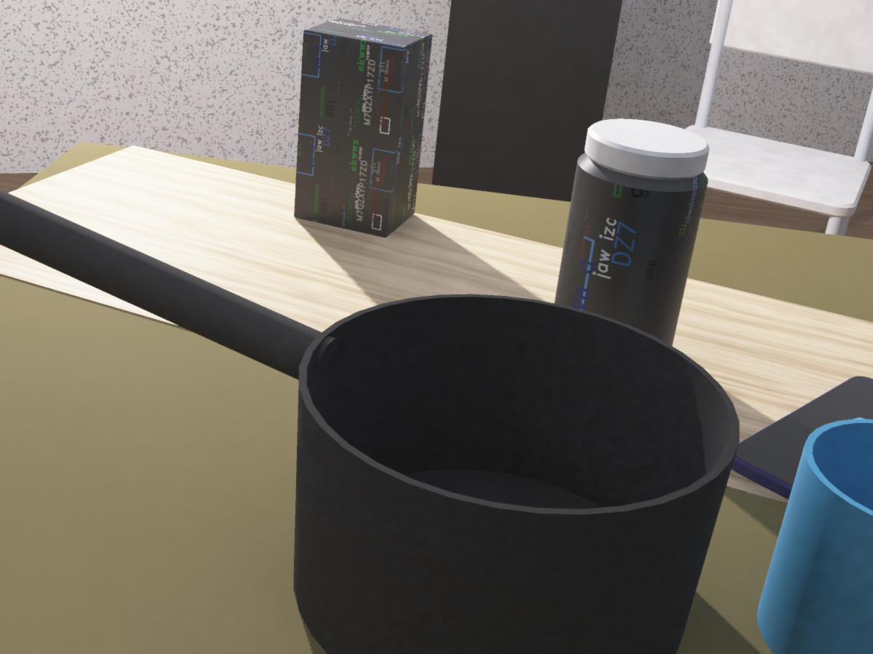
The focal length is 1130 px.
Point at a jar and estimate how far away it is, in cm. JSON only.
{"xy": [634, 223], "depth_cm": 60.8}
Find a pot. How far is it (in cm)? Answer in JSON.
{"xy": [471, 434], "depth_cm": 53.8}
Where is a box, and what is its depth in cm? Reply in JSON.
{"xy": [361, 125], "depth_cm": 79.1}
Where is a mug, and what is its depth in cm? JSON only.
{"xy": [825, 549], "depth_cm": 42.2}
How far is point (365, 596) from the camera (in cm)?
39.9
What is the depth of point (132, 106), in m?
3.327
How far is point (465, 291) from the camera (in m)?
0.747
